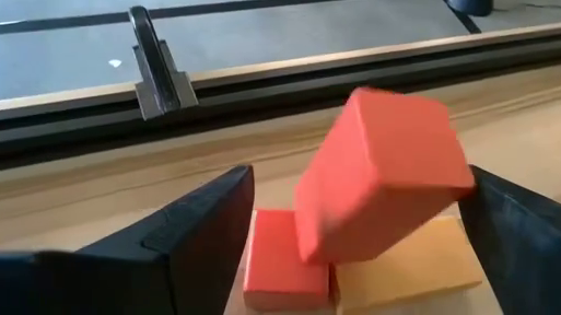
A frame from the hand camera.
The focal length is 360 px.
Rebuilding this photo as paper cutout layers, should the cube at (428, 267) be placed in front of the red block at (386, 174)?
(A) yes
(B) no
B
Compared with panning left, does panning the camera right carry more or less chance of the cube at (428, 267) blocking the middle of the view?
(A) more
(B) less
A
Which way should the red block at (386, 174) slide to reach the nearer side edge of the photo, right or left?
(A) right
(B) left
A
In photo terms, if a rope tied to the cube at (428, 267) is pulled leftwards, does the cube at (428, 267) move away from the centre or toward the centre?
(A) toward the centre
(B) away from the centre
A
